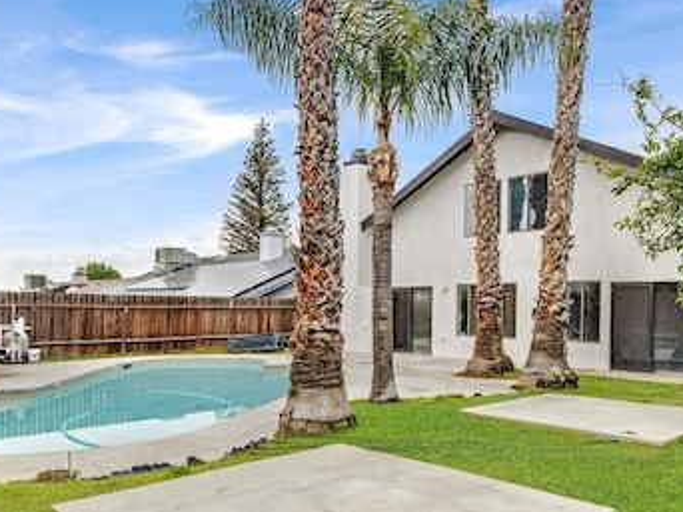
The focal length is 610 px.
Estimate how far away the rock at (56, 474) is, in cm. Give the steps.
Opposite edges: (36, 476), (75, 474)
Actual size ≈ 34.9 cm
Size in pixels = √((75 − 36)² + (476 − 474)²) = 39 px
Distance = focal length × actual size ÷ size in pixels = 610 × 34.9 ÷ 39 = 545.9 cm
